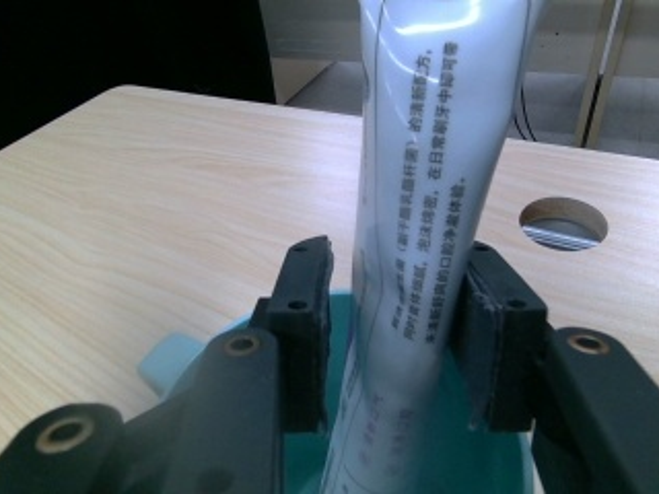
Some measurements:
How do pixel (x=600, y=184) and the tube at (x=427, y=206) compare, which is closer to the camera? the tube at (x=427, y=206)
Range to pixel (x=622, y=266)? 24.1 cm
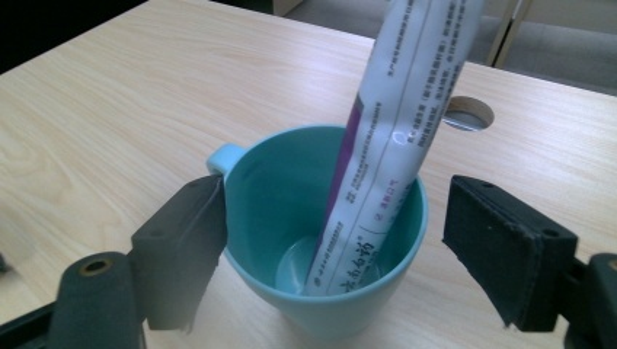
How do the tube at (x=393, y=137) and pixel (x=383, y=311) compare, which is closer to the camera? the tube at (x=393, y=137)
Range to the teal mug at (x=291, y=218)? 20.2 cm
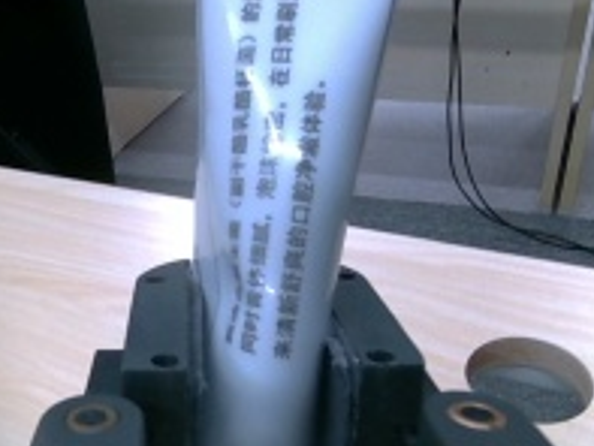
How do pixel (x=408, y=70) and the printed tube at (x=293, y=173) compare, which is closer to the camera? the printed tube at (x=293, y=173)
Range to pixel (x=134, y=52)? 172.5 cm
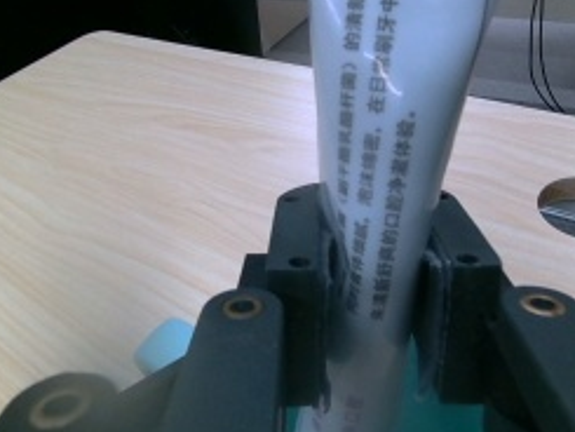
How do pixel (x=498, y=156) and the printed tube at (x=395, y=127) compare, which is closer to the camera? the printed tube at (x=395, y=127)
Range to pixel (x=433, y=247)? 8.4 cm
